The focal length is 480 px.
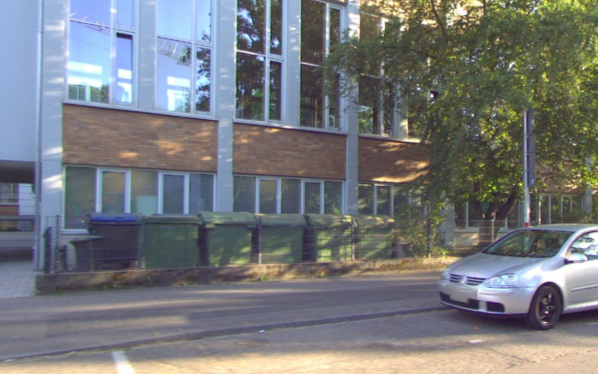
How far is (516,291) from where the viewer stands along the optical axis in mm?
6397

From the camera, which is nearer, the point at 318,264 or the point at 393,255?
the point at 318,264

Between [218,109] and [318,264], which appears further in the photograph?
[218,109]

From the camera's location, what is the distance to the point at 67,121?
44.1ft

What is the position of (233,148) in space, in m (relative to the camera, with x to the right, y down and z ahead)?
(-2.01, -1.16, 15.37)

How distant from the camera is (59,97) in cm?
1333

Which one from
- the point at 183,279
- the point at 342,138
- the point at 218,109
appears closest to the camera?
the point at 183,279

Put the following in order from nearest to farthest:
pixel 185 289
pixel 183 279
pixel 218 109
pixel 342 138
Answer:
1. pixel 185 289
2. pixel 183 279
3. pixel 218 109
4. pixel 342 138

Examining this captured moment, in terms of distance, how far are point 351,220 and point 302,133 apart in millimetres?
4909

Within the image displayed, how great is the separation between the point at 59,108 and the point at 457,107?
10297 millimetres

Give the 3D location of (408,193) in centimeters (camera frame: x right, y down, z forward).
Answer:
(374, 22, 1634)

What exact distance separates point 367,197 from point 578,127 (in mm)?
7395

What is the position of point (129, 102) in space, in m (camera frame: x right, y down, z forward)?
(-4.75, -2.28, 14.31)

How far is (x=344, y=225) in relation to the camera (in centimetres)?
1238

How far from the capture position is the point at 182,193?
14824 mm

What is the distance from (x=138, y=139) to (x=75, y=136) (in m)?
1.58

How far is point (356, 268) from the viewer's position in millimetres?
12274

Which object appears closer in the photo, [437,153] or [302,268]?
[302,268]

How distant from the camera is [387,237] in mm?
13047

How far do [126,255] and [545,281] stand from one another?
10.0 metres

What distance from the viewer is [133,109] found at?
46.4 ft

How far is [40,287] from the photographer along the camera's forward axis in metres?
9.33

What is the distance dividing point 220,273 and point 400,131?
1014cm
